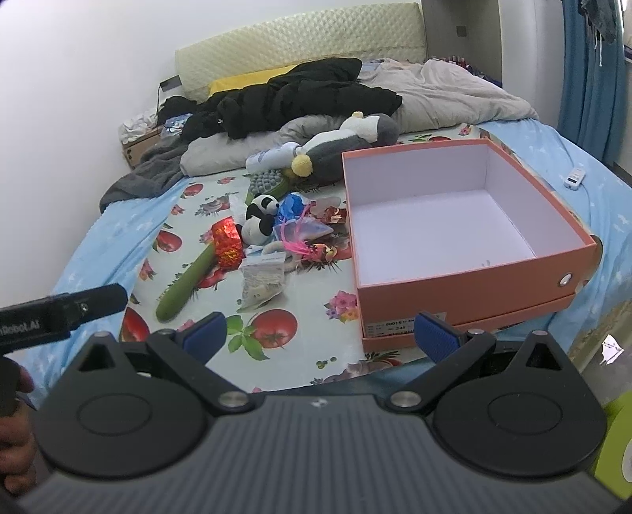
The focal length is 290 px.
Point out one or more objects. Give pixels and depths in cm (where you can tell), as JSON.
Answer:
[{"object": "empty orange box", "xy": [466, 297], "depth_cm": 28.1}, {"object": "clear bag", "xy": [261, 283]}, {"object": "red foil packet", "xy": [227, 242], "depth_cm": 53.4}, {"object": "big grey penguin plush", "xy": [348, 142], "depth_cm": 64.0}, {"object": "long green plush cucumber", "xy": [185, 283], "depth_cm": 48.1}, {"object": "white remote", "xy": [574, 178]}]

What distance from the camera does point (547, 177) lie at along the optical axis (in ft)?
1.836

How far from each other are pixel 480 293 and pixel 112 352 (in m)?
0.314

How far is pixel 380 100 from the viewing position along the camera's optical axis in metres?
0.757

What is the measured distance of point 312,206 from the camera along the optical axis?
584 millimetres

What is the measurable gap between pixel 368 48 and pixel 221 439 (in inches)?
88.40

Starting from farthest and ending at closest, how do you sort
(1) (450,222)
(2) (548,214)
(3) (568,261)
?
(1) (450,222) → (2) (548,214) → (3) (568,261)

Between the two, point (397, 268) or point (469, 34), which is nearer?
point (397, 268)

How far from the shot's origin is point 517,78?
1.516m

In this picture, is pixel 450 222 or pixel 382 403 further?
pixel 450 222

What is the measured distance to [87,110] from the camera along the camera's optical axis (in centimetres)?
125.3

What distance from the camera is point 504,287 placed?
273 millimetres

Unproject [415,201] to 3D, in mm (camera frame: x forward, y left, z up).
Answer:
(572, -194, 87)

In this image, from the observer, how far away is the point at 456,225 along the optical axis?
1.624 feet

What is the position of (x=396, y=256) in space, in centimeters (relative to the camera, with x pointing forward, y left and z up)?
(46.7, -12.4, -2.0)

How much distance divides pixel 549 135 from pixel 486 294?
2.890ft

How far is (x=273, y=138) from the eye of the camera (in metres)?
0.867

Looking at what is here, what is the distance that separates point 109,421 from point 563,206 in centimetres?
46.7
